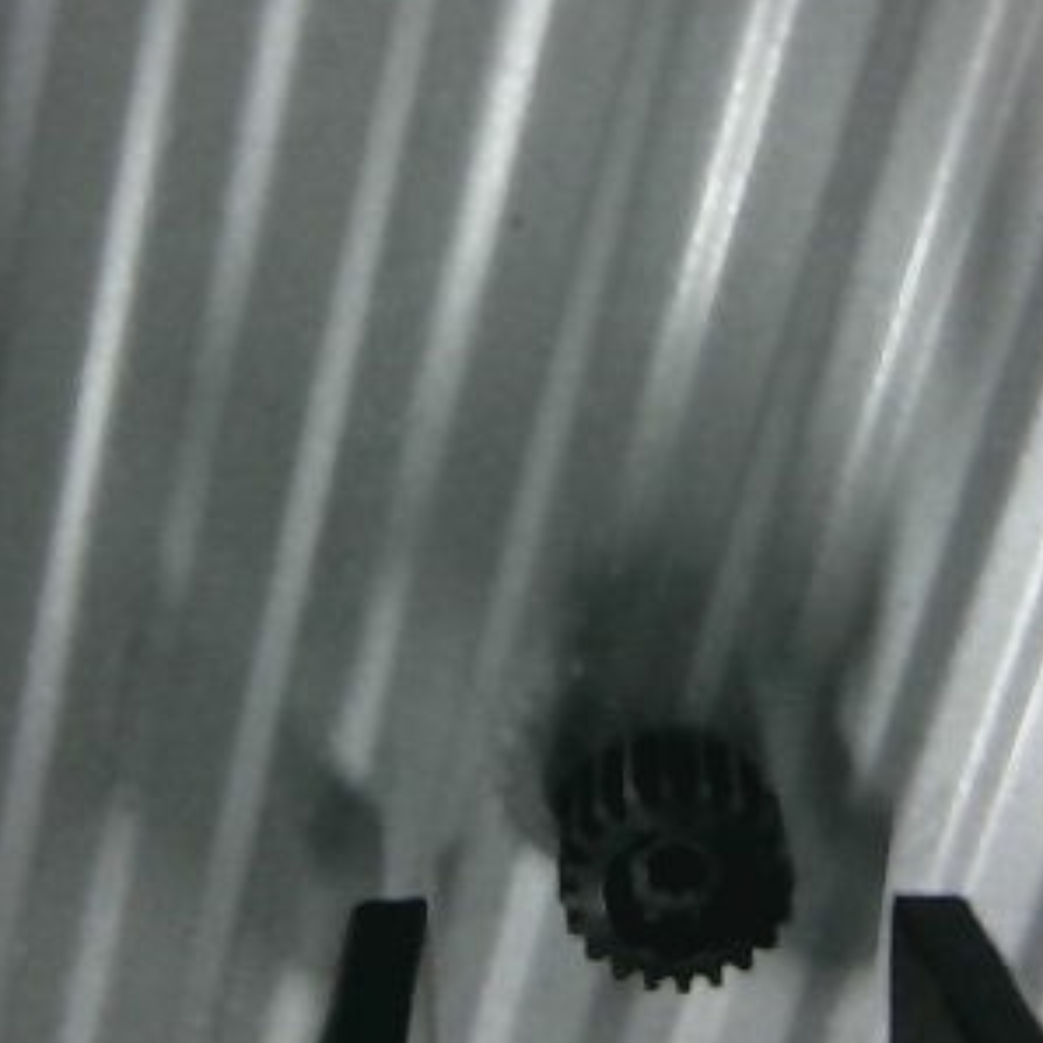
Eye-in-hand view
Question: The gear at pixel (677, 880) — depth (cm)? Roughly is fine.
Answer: Its depth is about 15 centimeters.

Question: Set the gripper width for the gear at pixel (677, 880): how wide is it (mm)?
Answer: Around 21 millimeters across.

